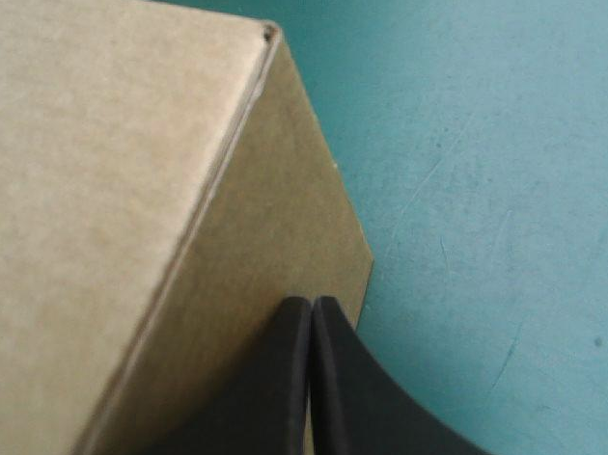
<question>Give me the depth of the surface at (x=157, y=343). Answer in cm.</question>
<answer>7.4 centimeters</answer>
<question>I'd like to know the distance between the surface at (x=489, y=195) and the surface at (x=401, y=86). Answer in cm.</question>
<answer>7.7 centimeters</answer>
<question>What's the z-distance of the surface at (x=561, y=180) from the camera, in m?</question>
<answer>0.234 meters</answer>
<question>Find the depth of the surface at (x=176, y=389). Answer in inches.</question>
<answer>3.2 inches</answer>
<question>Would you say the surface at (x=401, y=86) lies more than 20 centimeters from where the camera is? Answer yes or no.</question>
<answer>yes</answer>
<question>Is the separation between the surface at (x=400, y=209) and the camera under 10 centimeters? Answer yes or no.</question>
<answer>no</answer>
